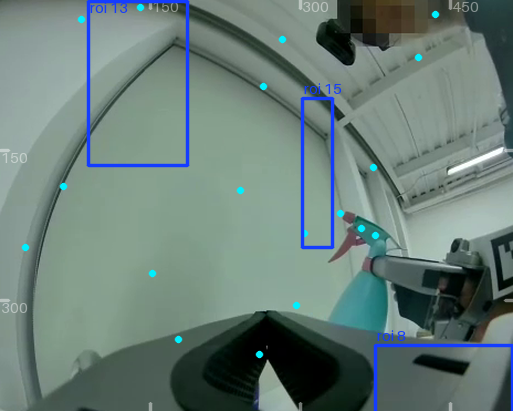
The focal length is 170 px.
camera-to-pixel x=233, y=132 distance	81.3 centimetres.
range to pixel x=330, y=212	112.0 centimetres.
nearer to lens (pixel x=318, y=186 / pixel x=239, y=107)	Pixel x=239, y=107.
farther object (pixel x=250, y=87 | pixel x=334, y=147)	Pixel x=334, y=147.
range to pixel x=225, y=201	62.1 centimetres.
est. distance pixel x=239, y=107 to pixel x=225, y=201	66.3 centimetres.
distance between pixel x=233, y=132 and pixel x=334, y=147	114.7 centimetres.
